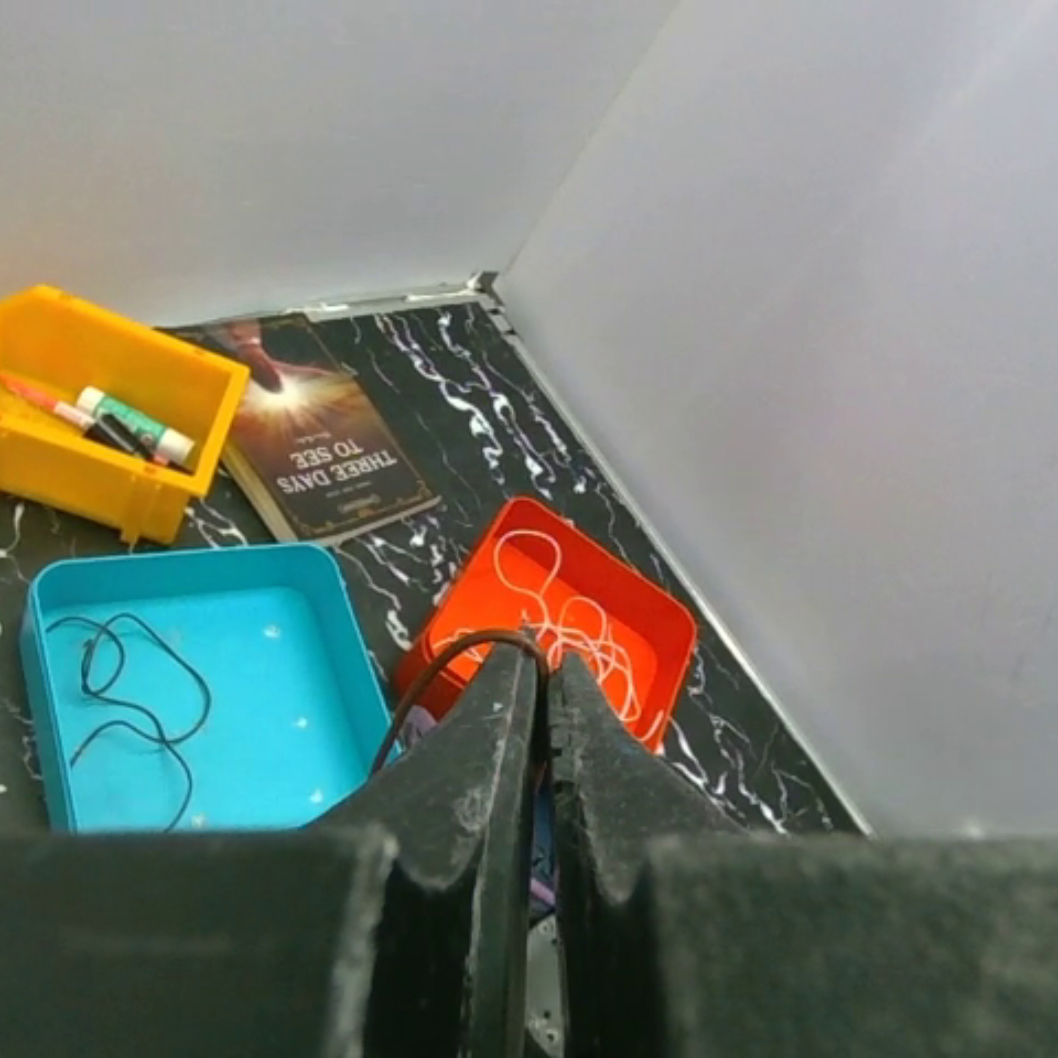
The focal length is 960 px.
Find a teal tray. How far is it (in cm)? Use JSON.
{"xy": [250, 611], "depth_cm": 63.9}
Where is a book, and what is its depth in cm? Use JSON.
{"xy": [314, 461], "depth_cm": 72.8}
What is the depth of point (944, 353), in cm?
71.2
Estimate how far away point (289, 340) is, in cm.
79.1
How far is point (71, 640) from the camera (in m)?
0.569
